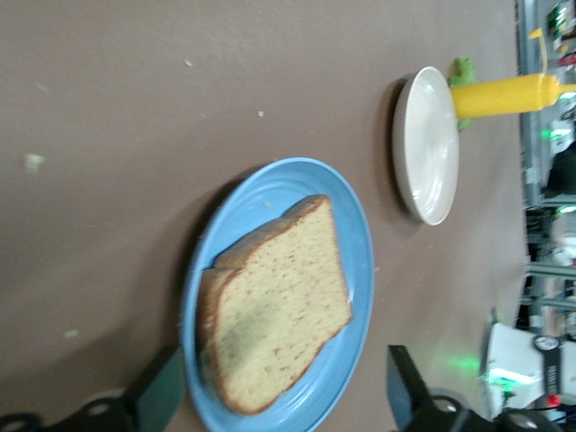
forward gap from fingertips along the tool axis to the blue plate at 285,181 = 4 in
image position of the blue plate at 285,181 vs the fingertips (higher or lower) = higher
